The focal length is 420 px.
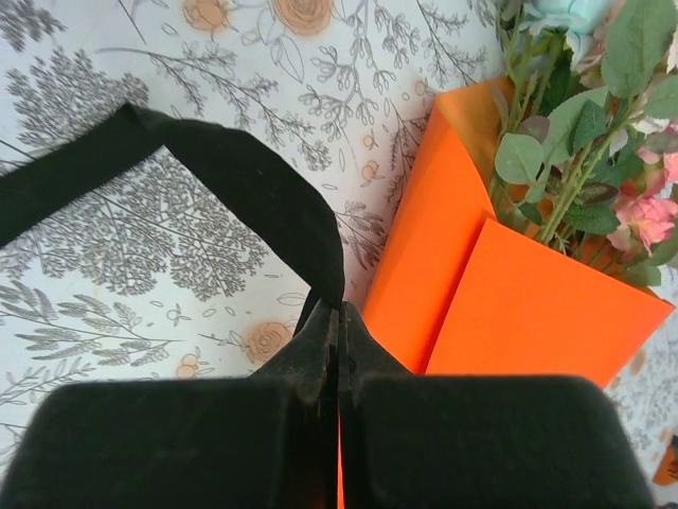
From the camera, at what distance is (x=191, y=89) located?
210 mm

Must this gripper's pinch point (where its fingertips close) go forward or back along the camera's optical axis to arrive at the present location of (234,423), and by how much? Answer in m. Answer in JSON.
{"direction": "back", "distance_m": 0.118}

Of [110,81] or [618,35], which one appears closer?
[110,81]

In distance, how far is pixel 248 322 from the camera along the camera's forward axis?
25.4 centimetres

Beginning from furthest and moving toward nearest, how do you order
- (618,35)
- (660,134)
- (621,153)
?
(660,134), (621,153), (618,35)

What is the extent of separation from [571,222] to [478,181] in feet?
0.34

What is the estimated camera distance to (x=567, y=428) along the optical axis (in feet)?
0.10

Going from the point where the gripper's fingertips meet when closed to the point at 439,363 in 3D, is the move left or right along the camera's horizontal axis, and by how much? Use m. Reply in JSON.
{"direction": "right", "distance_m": 0.067}

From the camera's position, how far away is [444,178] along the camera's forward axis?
0.25 metres

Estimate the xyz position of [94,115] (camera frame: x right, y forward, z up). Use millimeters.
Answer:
(-112, 192, 65)

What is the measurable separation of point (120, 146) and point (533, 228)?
263 mm

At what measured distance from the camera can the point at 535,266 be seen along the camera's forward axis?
0.29 meters

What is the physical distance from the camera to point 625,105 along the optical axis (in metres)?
0.27

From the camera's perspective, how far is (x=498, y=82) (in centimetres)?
31.3

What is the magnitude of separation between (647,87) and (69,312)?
36.6 cm

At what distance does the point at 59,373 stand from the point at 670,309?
0.45m

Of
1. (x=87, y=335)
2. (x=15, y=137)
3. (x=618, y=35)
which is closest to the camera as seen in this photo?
(x=15, y=137)

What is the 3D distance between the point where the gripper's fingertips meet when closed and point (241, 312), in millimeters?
117

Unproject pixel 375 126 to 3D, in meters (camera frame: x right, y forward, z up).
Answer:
(0.026, 0.270, 0.084)

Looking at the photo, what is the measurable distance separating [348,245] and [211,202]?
0.312ft

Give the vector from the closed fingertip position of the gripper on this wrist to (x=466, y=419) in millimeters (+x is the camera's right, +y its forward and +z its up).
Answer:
(9, -118, 6)

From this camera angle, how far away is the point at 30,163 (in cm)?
18.3

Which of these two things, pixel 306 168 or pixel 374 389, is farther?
pixel 306 168

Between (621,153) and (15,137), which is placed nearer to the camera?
(15,137)

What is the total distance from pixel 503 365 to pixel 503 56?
0.763 ft

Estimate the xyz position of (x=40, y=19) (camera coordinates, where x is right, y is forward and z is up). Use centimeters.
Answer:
(-12.5, 17.5, 10.0)

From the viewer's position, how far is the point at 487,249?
0.26 m
